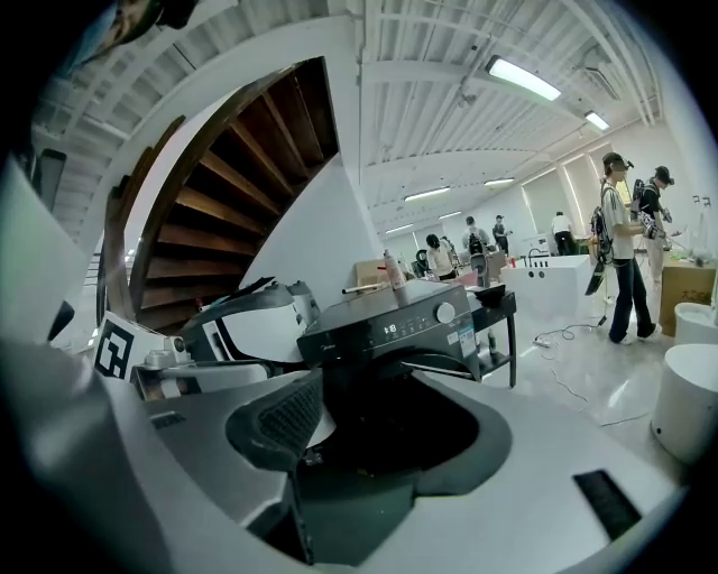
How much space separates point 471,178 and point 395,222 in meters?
2.554

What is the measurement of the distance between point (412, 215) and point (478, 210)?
7.779 feet

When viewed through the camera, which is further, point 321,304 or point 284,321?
point 321,304

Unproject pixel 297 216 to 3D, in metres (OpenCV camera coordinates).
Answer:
(-0.752, -0.836, 1.818)

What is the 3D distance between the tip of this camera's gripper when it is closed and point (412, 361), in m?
0.434

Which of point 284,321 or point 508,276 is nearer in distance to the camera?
point 284,321

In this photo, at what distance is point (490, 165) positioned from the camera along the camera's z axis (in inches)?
118.03

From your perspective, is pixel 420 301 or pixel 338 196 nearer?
pixel 420 301

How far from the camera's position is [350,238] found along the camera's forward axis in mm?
1944

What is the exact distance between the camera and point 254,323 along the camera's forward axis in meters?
0.644

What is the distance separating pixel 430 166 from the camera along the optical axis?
2.832 m

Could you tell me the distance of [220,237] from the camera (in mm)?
1225

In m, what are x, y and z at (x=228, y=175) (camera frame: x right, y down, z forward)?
(-0.981, -0.830, 0.909)

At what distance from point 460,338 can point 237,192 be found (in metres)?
1.745

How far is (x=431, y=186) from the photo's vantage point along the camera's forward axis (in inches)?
150.88

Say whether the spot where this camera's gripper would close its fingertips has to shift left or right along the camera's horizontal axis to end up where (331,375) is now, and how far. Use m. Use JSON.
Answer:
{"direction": "left", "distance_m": 0.096}

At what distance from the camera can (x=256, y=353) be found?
637 mm

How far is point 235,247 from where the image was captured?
142.4 centimetres

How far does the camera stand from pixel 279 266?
6.043 ft

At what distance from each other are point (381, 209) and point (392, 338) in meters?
4.745

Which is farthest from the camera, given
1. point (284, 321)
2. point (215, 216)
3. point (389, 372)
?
point (215, 216)

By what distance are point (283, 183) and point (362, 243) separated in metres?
1.095

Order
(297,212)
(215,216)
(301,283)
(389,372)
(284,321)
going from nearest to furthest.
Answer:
(389,372) → (284,321) → (215,216) → (301,283) → (297,212)

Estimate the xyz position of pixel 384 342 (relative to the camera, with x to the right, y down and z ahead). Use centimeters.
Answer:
(6.7, 16.5, 50.3)

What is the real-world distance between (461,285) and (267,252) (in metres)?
1.973

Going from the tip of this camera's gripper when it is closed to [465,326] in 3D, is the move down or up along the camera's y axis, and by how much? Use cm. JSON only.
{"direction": "down", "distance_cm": 7.5}

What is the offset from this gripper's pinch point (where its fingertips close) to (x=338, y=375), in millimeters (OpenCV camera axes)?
(-72, 231, 412)
